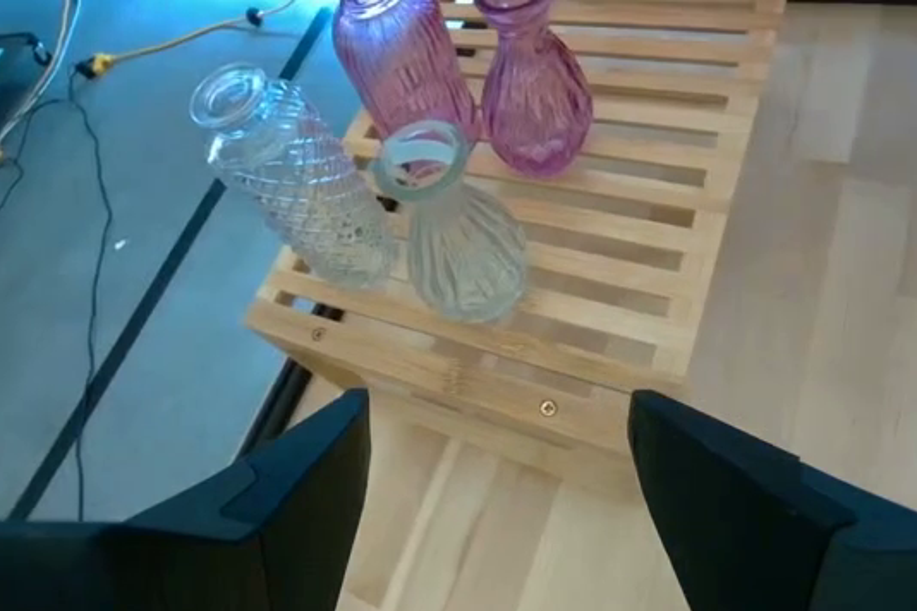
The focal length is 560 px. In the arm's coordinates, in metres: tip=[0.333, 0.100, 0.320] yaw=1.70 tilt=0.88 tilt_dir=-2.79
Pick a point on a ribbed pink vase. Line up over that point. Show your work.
Ribbed pink vase: at (536, 96)
Going straight down, the gripper lands at: (584, 558)
Offset right in the picture ~ 0.011 m (measured in the arm's xy plane; from this camera angle, the point appears left of the landing spot)
Offset up in the picture ~ 0.194 m
Picture right, in the arm's axes = (cos(yaw), sin(yaw)) = (cos(1.70), sin(1.70)) = (-0.129, 0.992)
Picture up, in the arm's axes = (-sin(yaw), cos(yaw)) = (-0.992, -0.129)
Move = offset right * picture right + offset up * picture up = 0.011 * (-0.129, 0.992) + 0.194 * (-0.992, -0.129) = (-0.194, -0.014) m
New position = tip + move = (0.333, 0.100) + (-0.194, -0.014) = (0.139, 0.086) m
Length of the move = sqrt((-0.194)**2 + (-0.014)**2) = 0.195 m
Lined up already (within 0.02 m)? 0.195 >= 0.02, so no
